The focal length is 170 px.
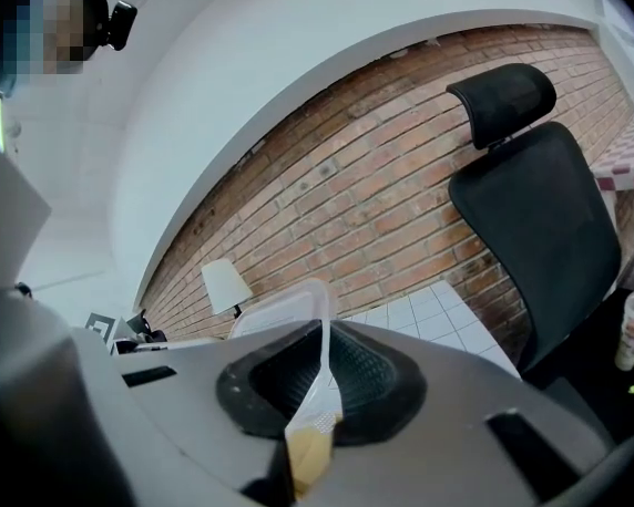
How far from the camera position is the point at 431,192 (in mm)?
392

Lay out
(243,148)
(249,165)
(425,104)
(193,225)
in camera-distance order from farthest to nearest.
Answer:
(193,225), (249,165), (243,148), (425,104)

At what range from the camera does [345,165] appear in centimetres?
46.3

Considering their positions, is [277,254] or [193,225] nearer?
[277,254]

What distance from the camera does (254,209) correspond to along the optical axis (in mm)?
614

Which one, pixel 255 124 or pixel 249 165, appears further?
pixel 249 165

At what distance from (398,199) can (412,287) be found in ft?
0.87

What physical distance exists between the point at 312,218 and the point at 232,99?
50.4cm

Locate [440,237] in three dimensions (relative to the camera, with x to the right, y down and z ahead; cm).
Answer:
(35.0, -4.2, 40.8)

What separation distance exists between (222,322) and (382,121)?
1167 millimetres

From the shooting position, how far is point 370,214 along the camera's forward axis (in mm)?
468

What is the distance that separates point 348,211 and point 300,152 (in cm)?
26.0

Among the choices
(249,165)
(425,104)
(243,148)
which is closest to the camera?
(425,104)

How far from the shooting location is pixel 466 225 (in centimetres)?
37.3

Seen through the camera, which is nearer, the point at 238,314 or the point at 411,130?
the point at 411,130

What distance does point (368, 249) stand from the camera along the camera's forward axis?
0.49m

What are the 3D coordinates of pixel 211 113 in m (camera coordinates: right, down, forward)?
(-0.398, -0.508, 0.443)

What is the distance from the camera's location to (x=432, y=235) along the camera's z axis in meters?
0.42

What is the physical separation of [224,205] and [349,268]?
0.59 m

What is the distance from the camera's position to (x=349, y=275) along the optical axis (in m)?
0.53

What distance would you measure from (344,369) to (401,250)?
44.0 cm

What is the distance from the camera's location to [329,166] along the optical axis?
0.48 meters

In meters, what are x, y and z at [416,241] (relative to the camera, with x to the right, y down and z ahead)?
(0.284, -0.031, 0.437)
